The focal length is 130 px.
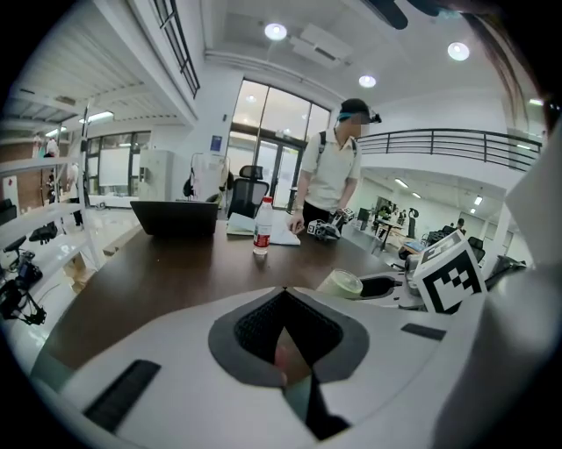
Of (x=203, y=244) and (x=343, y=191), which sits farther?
(x=343, y=191)

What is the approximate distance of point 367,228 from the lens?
495.9 centimetres

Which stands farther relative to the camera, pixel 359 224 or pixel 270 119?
pixel 359 224

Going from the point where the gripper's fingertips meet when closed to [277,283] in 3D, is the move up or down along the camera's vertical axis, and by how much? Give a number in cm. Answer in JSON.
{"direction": "down", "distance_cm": 13.2}

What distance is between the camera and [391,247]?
347.4 cm

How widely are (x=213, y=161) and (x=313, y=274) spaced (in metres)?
3.582

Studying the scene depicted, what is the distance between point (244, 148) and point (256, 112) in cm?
121.9

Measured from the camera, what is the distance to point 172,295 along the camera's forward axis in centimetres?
24.4

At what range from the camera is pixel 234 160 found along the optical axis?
3641 millimetres

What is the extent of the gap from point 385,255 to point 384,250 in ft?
1.322

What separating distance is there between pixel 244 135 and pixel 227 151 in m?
0.696

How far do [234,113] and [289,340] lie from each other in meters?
4.537

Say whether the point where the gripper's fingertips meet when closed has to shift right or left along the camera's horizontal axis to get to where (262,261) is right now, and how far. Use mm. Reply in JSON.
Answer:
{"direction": "left", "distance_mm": 86}

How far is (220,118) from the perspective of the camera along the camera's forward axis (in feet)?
9.498

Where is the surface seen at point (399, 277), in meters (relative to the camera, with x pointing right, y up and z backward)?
(0.187, -0.090, -0.163)

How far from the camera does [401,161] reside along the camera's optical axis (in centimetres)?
294.2

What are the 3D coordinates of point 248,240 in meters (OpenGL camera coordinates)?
(-0.164, -0.087, -0.599)

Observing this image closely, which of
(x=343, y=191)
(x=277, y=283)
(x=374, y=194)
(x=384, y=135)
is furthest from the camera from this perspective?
(x=374, y=194)

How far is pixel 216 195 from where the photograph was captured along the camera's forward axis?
125.87 inches

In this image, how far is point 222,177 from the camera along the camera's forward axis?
315.8 cm

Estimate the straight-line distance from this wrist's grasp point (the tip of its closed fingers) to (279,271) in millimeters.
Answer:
346

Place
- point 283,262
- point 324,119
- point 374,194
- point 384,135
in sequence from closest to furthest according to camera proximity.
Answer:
point 283,262 → point 384,135 → point 324,119 → point 374,194

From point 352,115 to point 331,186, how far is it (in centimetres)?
49.5

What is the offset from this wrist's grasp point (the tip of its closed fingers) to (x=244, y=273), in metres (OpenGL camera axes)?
(-0.131, -0.109, -0.283)

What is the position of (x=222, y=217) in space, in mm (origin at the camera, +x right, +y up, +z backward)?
(-1420, 94, -2933)

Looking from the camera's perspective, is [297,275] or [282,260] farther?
[282,260]

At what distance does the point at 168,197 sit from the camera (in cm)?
293.3
